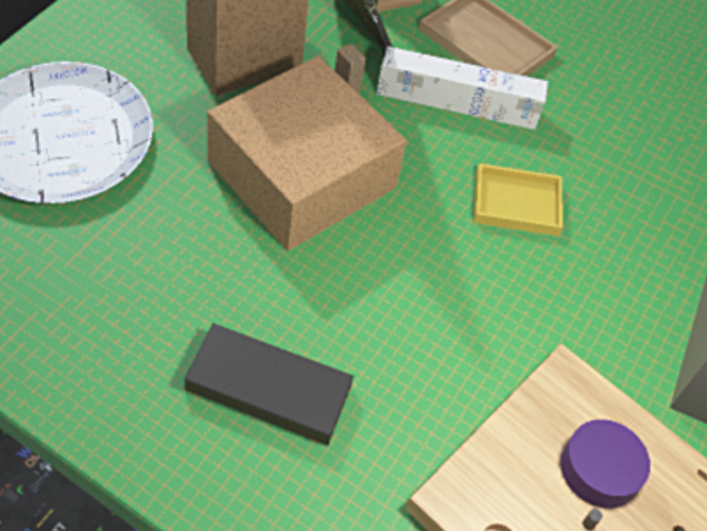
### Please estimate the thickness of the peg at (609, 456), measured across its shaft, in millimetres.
50

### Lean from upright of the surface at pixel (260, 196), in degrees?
0

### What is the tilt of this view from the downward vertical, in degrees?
35

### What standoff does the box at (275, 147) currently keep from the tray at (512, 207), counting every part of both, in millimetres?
62

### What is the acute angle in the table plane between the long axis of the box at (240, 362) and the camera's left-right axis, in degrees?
19

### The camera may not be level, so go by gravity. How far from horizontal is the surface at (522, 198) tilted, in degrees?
0

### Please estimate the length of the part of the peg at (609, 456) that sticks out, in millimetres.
21

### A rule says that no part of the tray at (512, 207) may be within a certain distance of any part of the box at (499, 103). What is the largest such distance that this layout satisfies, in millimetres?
55

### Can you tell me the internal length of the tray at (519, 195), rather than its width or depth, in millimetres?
60

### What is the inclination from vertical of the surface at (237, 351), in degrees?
90

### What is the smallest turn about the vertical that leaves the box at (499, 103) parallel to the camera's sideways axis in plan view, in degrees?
12

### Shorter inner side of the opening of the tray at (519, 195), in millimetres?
46

